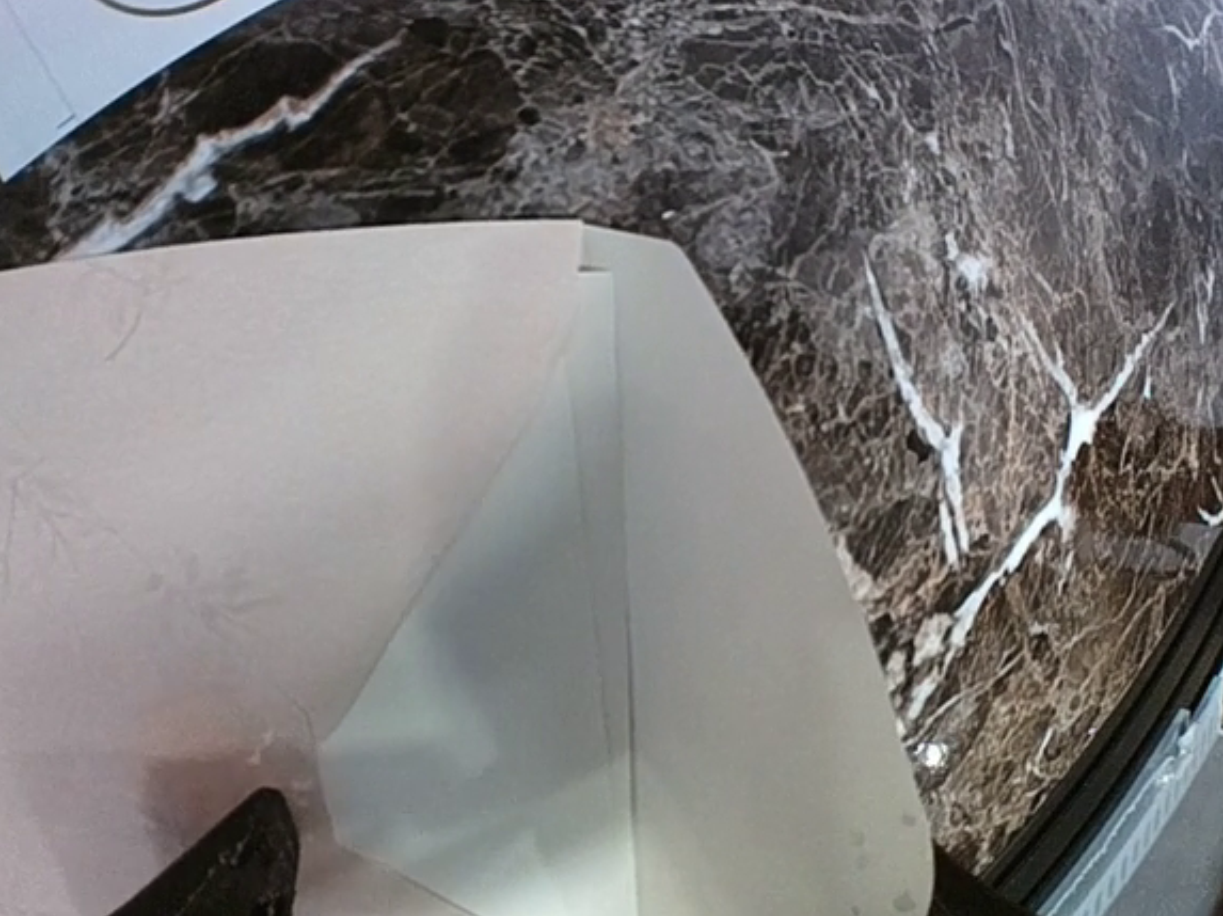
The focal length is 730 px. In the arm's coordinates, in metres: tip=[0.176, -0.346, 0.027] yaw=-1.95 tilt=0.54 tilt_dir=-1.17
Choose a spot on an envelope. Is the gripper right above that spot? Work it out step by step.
Envelope: at (419, 532)
Where the gripper would land: (519, 782)
Gap right in the image ≈ -0.013 m
Gap up in the image ≈ 0.041 m
Image right, in the arm's axes = (cos(yaw), sin(yaw)) = (cos(-1.95), sin(-1.95)) = (-0.370, -0.929)
Image up, in the arm's axes = (-sin(yaw), cos(yaw)) = (0.929, -0.370)
Move = gap right · image right + gap up · image up = -0.013 · (-0.370, -0.929) + 0.041 · (0.929, -0.370) = (0.043, -0.003) m
Target = tip + move = (0.176, -0.346) + (0.043, -0.003) = (0.219, -0.349) m
Length of the move = √(0.043² + (-0.003)²) = 0.043 m
Lined up (within 0.02 m)? 0.043 ≥ 0.02, so no
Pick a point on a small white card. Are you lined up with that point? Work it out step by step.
Small white card: at (39, 22)
Where the gripper would land: (519, 782)
Gap right in the image ≈ -0.071 m
Gap up in the image ≈ 0.116 m
Image right, in the arm's axes = (cos(yaw), sin(yaw)) = (cos(-1.95), sin(-1.95)) = (-0.370, -0.929)
Image up, in the arm's axes = (-sin(yaw), cos(yaw)) = (0.929, -0.370)
Move = gap right · image right + gap up · image up = -0.071 · (-0.370, -0.929) + 0.116 · (0.929, -0.370) = (0.134, 0.023) m
Target = tip + move = (0.176, -0.346) + (0.134, 0.023) = (0.310, -0.323) m
Length of the move = √(0.134² + 0.023²) = 0.136 m
Lined up (within 0.02 m)? 0.136 ≥ 0.02, so no
